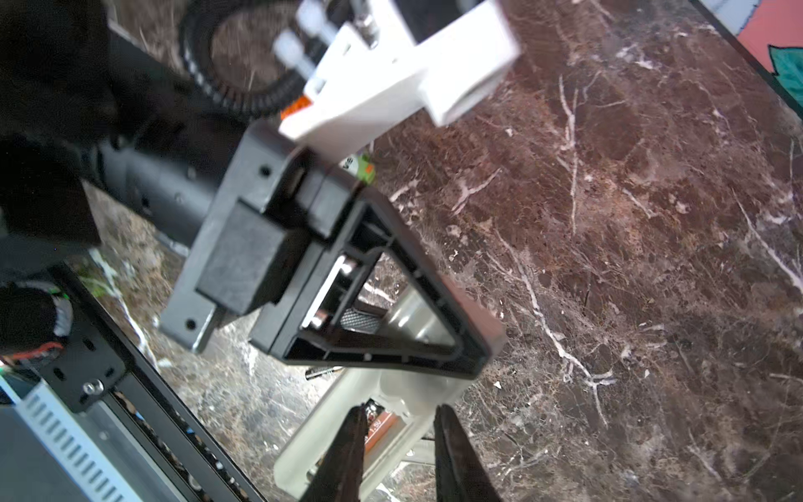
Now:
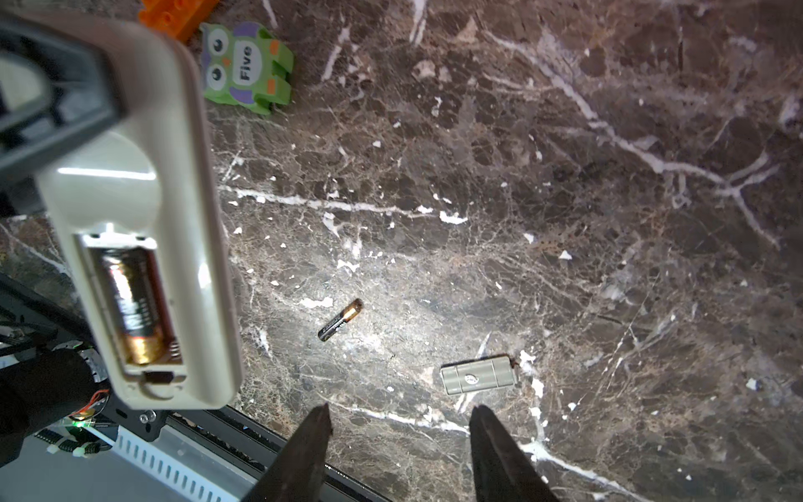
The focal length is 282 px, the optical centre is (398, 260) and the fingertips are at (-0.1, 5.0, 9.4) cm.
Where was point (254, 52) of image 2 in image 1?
[354, 163]
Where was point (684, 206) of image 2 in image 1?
[569, 382]
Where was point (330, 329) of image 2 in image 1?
[317, 373]
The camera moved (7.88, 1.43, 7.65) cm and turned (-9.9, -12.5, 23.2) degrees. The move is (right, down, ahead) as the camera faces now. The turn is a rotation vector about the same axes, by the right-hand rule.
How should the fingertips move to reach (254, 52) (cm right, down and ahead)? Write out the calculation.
Same point in image 1: (354, 163)
Lens distortion: small
Corrected for the turn = (354, 163) rotated by (9.9, 12.5, -23.2) degrees = (367, 124)
Shift in x = 367 - 254 = 113 px
Pixels from centre = 367 - 398 = -31 px
Depth = (focal length * move right - pixels from centre * move ahead) / shift = (282 * 7.88 - (-31) * 7.65) / 113 = (2222.16 - (-237.15)) / 113 = 2459.31 / 113 = 21.8 cm
Right of the camera ≈ -11.2 cm
Down from the camera ≈ -15.1 cm
From the fingertips = (right, down, depth) - fingertips = (-11.2, -15.1, 21.8) - (-0.1, 5.0, 9.4) = (-11.1, -20.1, 12.4) cm
If I closed now, would that point be between the fingertips? no
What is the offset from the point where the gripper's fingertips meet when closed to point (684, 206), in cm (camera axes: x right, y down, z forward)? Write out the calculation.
Same point in image 1: (569, 382)
Lens distortion: small, but non-square pixels can throw off triangulation
Depth ≈ 18.8 cm
Right of the camera ≈ 19.2 cm
Down from the camera ≈ -3.5 cm
From the fingertips = (right, down, depth) - fingertips = (19.2, -3.5, 18.8) - (-0.1, 5.0, 9.4) = (19.3, -8.5, 9.4) cm
If I closed now, would that point be between the fingertips? no
